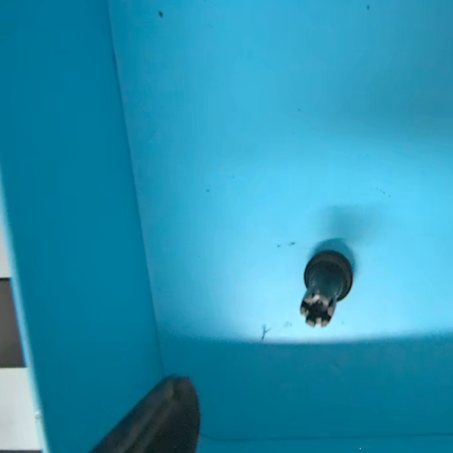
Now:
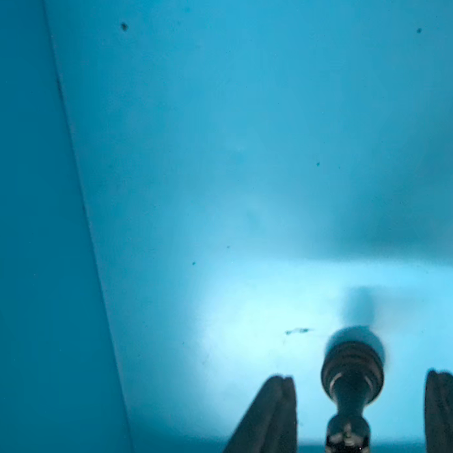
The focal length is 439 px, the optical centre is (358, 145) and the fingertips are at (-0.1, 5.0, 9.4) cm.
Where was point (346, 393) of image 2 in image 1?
[319, 273]
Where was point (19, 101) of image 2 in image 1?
[89, 64]
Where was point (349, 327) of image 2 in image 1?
[326, 239]
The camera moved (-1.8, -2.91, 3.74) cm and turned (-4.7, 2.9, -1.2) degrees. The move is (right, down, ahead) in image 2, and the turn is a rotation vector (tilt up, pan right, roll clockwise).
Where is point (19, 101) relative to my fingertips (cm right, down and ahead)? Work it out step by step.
Match in image 1: (89, 64)
Lens distortion: small
With the camera's turn undone = (89, 64) rotated by (4.7, -2.9, 1.2) degrees = (54, 16)
Disparity in y = 16 − 101 = -85 px
Pixels from centre = 16 − 145 = -129 px
Depth = (focal length × move down − pixels from centre × move ahead) / disparity = (439 × (-2.91) − (-129) × 3.74) / (-85) = (-1277.49 − (-482.46)) / (-85) = -795.03 / (-85) = 9.4 cm
Right of the camera = (x − centre x) × depth / focal length = (19 − 358) × 9.4 / 439 = -7.3 cm
Down from the camera = (y − centre y) × depth / focal length = (101 − 145) × 9.4 / 439 = -0.9 cm
From the fingertips = (right, down, depth) − fingertips = (-7.3, -0.9, 9.4) − (-0.1, 5.0, 9.4) = (-7.2, -5.9, 0.0) cm
Between the fingers? no
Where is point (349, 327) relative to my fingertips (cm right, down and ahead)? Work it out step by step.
Match in image 1: (326, 239)
Lens distortion: small
With the camera's turn undone = (326, 239) rotated by (4.7, -2.9, 1.2) degrees = (303, 201)
Disparity in y = 201 − 327 = -126 px
Pixels from centre = 201 − 145 = 56 px
Depth = (focal length × move down − pixels from centre × move ahead) / disparity = (439 × (-2.91) − 56 × 3.74) / (-126) = (-1277.49 − 209.44) / (-126) = -1486.93 / (-126) = 11.8 cm
Right of the camera ≈ -0.2 cm
Down from the camera ≈ 4.6 cm
From the fingertips = (right, down, depth) − fingertips = (-0.2, 4.6, 11.8) − (-0.1, 5.0, 9.4) = (-0.1, -0.4, 2.4) cm
Between the fingers? no
